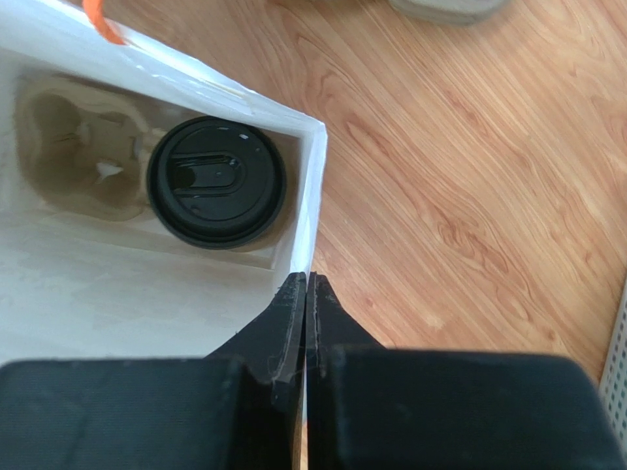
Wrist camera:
Q1. Looking at this photo, what's the depth of the takeout coffee @ (217, 181)? (in mm)
A1. 255 millimeters

Q2. What's the camera depth reading for the bumpy grey-brown cardboard holder @ (80, 147)? (in mm)
A2. 326 millimeters

Q3. From this vantage point, how far off is the surface at (433, 245)? (in mm)
A3. 396 millimeters

Q4. How far is the surface at (468, 36) from the bumpy grey-brown cardboard holder @ (80, 147)? (in mm)
A4. 337 millimeters

Q5. Need depth of the surface at (221, 211) from the camera. (in mm)
A5. 257 millimeters

Q6. What's the camera's distance to the surface at (513, 271)? (in mm)
A6. 403 millimeters

